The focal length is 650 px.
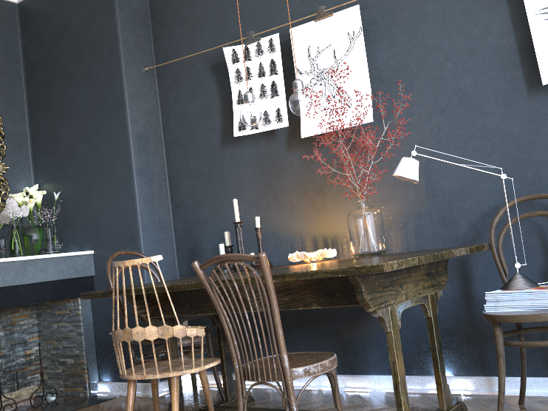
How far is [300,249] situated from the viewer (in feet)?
12.7

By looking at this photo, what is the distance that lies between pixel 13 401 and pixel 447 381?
2.65 meters

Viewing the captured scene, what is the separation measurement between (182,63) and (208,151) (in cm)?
65

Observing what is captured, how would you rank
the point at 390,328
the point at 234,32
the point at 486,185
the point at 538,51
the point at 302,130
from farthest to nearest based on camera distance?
the point at 234,32 > the point at 302,130 > the point at 486,185 > the point at 538,51 > the point at 390,328

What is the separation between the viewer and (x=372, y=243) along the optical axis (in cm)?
324

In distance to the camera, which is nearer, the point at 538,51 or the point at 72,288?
the point at 538,51

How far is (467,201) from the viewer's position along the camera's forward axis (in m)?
3.28

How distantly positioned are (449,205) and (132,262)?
1.62m

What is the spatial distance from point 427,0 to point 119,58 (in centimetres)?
206

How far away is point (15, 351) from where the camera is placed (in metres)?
4.55

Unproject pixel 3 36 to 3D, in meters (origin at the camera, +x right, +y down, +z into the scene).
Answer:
(-2.03, -1.27, 4.86)

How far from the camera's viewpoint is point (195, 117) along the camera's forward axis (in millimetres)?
4335

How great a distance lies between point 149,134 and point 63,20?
1115mm

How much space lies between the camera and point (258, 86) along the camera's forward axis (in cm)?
391

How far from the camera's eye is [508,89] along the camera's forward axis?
10.3ft

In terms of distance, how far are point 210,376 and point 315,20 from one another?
232 centimetres

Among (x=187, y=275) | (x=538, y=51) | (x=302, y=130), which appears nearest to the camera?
(x=538, y=51)

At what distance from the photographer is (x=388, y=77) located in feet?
11.5

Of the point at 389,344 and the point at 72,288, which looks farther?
the point at 72,288

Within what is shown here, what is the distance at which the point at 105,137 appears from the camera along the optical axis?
4416mm

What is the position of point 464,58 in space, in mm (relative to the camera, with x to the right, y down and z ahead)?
(951, -731, 3269)

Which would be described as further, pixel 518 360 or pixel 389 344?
pixel 518 360

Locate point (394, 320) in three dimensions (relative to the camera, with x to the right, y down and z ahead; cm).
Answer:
(47, 44, 256)
